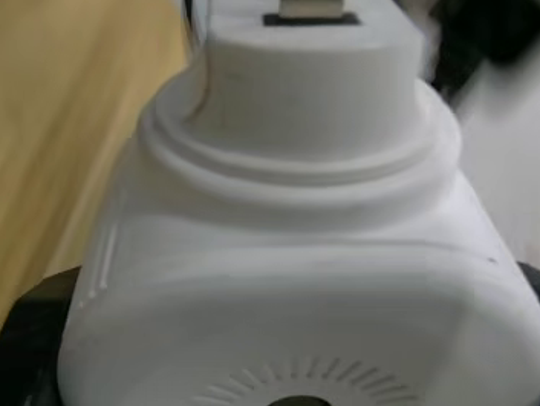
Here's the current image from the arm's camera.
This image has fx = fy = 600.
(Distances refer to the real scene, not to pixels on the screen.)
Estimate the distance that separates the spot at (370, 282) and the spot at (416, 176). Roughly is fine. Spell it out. Twelve millimetres.
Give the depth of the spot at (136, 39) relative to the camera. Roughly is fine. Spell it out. Five hundred forty-five millimetres.
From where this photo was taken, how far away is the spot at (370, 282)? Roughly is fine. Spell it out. Fifty-nine millimetres.
